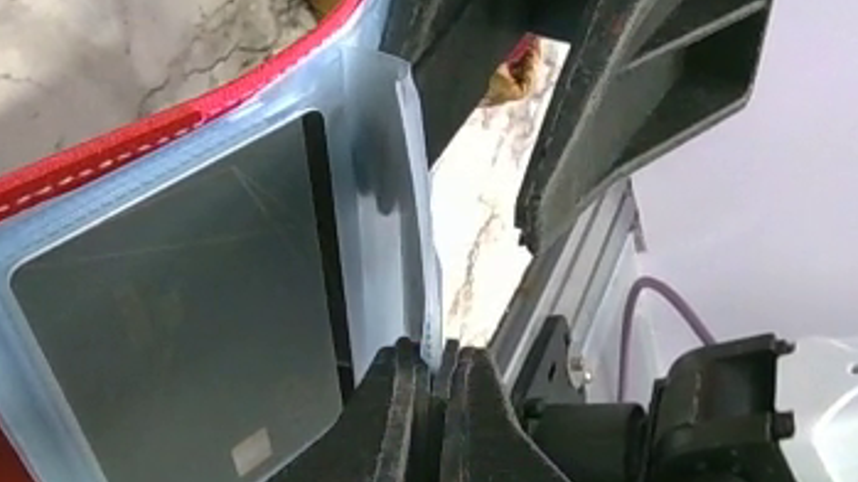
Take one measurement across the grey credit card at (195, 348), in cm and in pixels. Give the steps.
Physical size ≈ 4.8 cm
Opposite edges: (74, 412), (340, 273)
Size in pixels = √((340 - 74)² + (412 - 273)²) = 300 px
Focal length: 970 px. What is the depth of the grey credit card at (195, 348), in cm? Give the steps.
Depth = focal length × physical size / size in pixels = 970 × 4.8 / 300 = 15.5 cm
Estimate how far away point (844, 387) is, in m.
0.427
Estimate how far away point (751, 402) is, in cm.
44.8
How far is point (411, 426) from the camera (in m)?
0.110
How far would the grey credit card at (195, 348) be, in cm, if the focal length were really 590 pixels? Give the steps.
Depth = focal length × physical size / size in pixels = 590 × 4.8 / 300 = 9.4 cm
